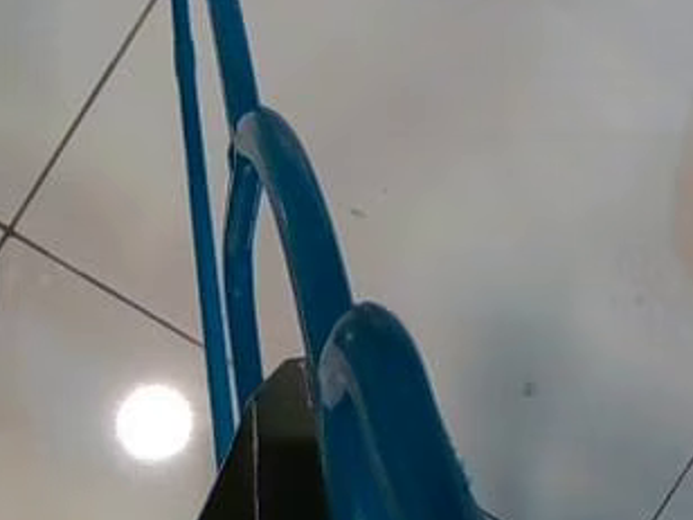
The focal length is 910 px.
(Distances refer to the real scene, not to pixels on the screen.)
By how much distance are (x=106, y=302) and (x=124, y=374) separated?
5.6 centimetres

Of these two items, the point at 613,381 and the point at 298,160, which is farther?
the point at 613,381

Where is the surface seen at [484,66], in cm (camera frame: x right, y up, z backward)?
(10.2, 14.6, -70.2)

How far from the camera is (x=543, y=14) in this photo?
0.711 metres

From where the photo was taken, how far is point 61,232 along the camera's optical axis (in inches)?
24.65

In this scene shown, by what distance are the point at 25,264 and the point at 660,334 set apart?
0.515 meters

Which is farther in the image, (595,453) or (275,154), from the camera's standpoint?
(595,453)

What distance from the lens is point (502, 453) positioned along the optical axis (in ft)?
2.499

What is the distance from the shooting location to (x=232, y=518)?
74mm

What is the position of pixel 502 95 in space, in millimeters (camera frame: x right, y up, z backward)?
(116, 125, -710)

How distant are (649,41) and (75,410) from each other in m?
0.524

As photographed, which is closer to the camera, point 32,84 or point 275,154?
point 275,154

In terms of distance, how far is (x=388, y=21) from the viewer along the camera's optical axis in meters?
0.673

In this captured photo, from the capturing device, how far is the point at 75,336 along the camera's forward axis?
64.0 cm

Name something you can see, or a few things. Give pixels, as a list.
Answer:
- blue hanger (210, 118)

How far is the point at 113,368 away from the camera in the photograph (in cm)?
65.1

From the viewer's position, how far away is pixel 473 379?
29.20 inches

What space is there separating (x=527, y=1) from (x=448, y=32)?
6.7cm
